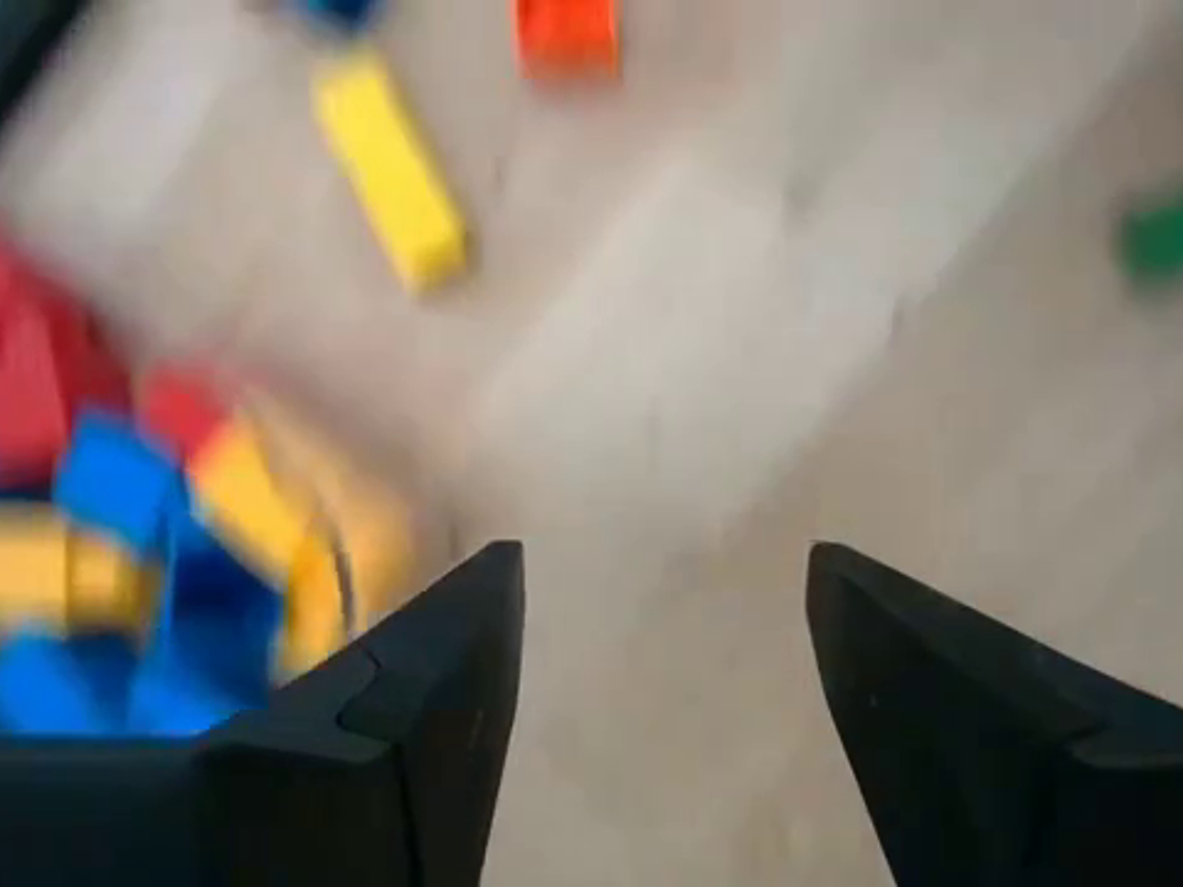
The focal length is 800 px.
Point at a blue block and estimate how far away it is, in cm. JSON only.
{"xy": [121, 481], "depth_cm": 24.6}
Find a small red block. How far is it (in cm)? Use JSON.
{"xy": [181, 415], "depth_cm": 24.2}
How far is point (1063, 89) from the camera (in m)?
0.238
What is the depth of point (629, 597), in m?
0.263
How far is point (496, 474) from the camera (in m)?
0.270
